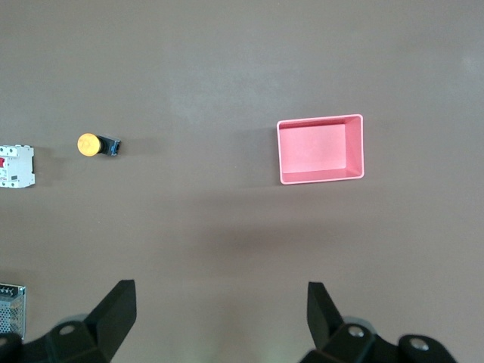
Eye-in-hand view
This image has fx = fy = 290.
[request] What gripper opening do I need for the yellow button?
1. 8.0 centimeters 2. 4.1 centimeters
[reply] 2
